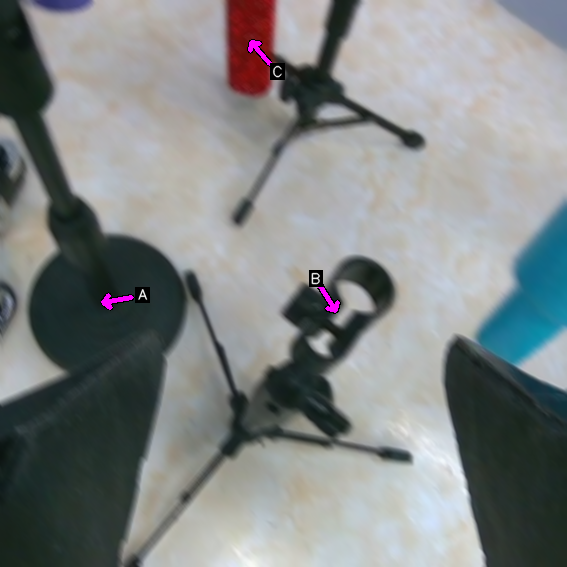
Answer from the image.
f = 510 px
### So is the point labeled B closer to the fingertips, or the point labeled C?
That would be the point labeled B.

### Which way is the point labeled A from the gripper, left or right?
Left, that's it.

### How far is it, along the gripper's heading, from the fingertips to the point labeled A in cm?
It's 13.3cm.

